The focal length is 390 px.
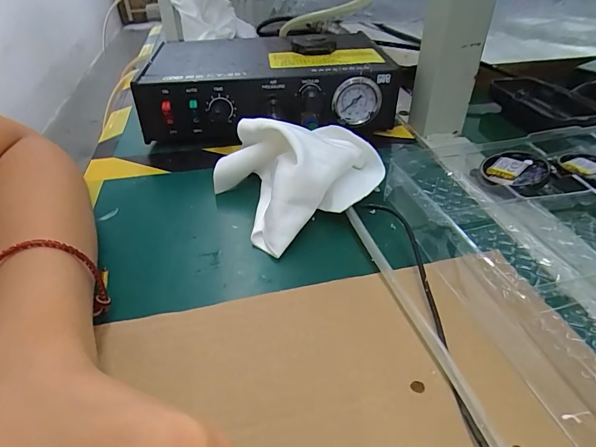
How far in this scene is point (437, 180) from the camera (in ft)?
1.027

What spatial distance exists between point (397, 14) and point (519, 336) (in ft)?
1.265

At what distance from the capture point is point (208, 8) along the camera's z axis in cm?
57.9

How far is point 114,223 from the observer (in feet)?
0.943

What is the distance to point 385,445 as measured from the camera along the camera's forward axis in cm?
16.2

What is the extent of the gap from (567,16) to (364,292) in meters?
0.430

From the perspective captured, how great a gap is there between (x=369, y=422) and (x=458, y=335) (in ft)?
0.210

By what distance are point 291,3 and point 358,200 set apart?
1.107 feet

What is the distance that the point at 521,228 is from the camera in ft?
0.876

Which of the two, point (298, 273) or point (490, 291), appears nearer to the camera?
point (490, 291)

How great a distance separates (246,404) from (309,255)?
0.106 metres

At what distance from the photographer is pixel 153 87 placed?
0.338m

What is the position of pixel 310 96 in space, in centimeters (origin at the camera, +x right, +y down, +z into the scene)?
(1.0, -10.8, 33.4)

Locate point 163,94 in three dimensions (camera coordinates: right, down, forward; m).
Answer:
(-0.118, -0.113, 0.339)

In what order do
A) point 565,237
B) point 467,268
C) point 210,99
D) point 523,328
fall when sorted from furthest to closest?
1. point 210,99
2. point 565,237
3. point 467,268
4. point 523,328

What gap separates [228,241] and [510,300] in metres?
0.171

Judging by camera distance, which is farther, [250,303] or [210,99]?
[210,99]

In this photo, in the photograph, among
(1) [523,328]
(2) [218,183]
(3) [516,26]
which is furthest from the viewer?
(3) [516,26]

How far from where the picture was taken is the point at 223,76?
346 mm

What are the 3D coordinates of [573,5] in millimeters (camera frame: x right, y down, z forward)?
(291, -231, 432)

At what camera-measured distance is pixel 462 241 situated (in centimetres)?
25.7

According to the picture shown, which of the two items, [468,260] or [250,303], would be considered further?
[468,260]

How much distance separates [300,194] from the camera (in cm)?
25.1
